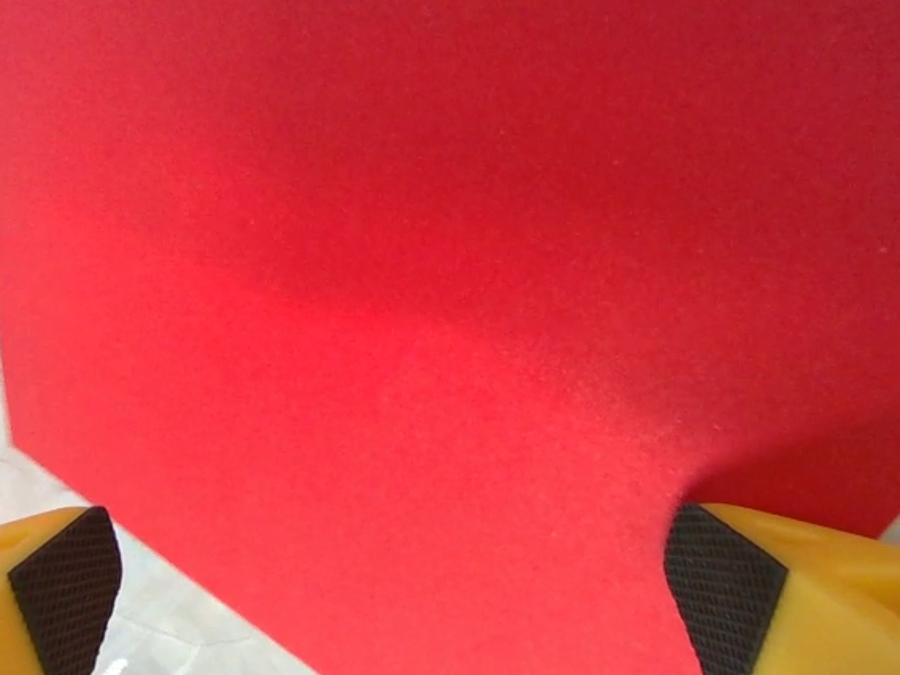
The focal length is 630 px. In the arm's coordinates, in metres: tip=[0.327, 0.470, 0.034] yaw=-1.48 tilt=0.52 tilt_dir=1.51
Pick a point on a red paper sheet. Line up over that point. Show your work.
Red paper sheet: at (426, 250)
Going straight down, the gripper lands at: (449, 464)
Error right in the image ≈ -0.005 m
Error up in the image ≈ 0.039 m
Image right, in the arm's axes = (cos(yaw), sin(yaw)) = (cos(-1.48), sin(-1.48)) = (0.091, -0.996)
Image up, in the arm's axes = (-sin(yaw), cos(yaw)) = (0.996, 0.091)
Move = error right · image right + error up · image up = -0.005 · (0.091, -0.996) + 0.039 · (0.996, 0.091) = (0.038, 0.009) m
Target = tip + move = (0.327, 0.470) + (0.038, 0.009) = (0.365, 0.479) m
Length of the move = √(0.038² + 0.009²) = 0.039 m
Lined up before moving (within 0.02 m)? 0.039 ≥ 0.02, so no
